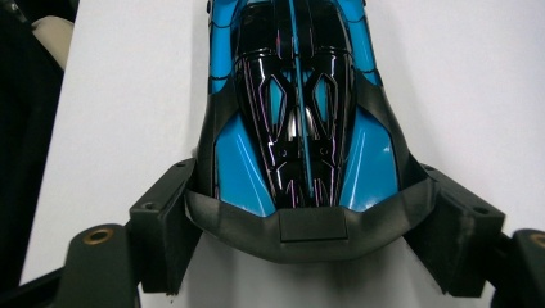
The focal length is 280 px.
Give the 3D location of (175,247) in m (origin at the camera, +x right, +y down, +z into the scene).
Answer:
(-0.023, 0.022, 0.067)

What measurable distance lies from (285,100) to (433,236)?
0.052 metres

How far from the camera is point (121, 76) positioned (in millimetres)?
130

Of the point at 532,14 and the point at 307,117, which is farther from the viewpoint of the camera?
the point at 532,14

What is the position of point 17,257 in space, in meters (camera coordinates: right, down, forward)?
(-0.162, 0.066, 0.177)

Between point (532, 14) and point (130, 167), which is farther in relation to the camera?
point (532, 14)

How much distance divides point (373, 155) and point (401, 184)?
10mm

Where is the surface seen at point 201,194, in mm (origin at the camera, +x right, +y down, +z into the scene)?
(-17, 10, 68)

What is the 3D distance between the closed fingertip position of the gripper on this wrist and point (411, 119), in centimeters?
5.7

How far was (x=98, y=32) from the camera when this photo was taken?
0.462ft

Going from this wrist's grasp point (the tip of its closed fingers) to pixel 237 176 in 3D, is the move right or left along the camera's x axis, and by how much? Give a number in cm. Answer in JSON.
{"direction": "left", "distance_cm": 1.8}

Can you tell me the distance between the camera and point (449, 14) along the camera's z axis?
0.479ft

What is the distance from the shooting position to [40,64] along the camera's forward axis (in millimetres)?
229

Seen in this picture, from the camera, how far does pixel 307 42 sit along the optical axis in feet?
0.279

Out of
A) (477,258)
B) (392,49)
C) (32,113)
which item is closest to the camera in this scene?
(477,258)

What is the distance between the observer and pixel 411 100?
0.125 meters

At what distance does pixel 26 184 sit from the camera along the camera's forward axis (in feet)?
0.611

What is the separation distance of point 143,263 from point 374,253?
0.076 m

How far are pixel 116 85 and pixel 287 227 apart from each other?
11.1cm

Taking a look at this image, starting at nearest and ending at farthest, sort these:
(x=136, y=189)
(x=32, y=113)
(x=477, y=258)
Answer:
1. (x=477, y=258)
2. (x=136, y=189)
3. (x=32, y=113)

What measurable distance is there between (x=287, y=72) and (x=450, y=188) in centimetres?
5.3

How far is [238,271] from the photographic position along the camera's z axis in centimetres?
9.8

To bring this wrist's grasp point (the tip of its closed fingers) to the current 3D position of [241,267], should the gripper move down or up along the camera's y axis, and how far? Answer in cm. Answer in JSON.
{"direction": "down", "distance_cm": 3.4}

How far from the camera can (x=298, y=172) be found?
0.241 feet

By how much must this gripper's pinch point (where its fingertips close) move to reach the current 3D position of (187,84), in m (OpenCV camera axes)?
(-0.048, -0.039, 0.016)

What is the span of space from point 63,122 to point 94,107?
1.4 centimetres

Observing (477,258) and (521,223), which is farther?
(521,223)
